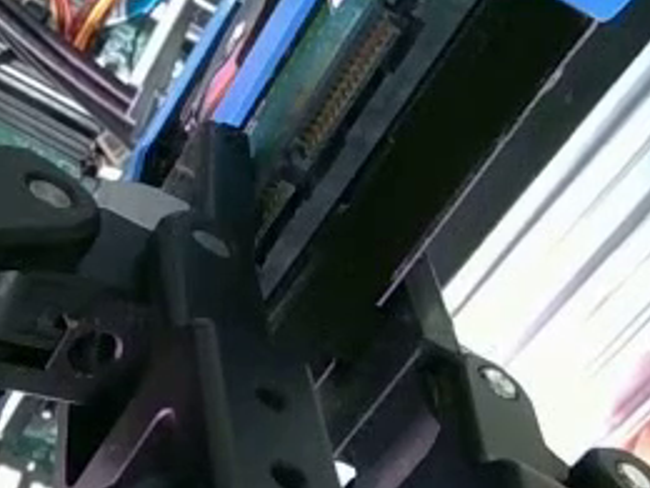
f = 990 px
Input: Distance of the spot at pixel (121, 364) from the lens?
Output: Approx. 11.2 cm
Input: What depth would a depth sensor at the camera report for the spot at pixel (221, 286)?
Output: Approx. 10.8 cm
Input: The spot at pixel (473, 88) or the spot at pixel (626, 386), farther from camera?
Output: The spot at pixel (626, 386)
Input: Where along the depth axis is the spot at pixel (391, 156), counting from the camera?
Output: Approx. 12.9 cm
Input: Is the spot at pixel (261, 371) at less than 14 cm from the camera?
Output: Yes
Input: The spot at pixel (38, 461) is how far from the camera?
Output: Approx. 52.2 cm
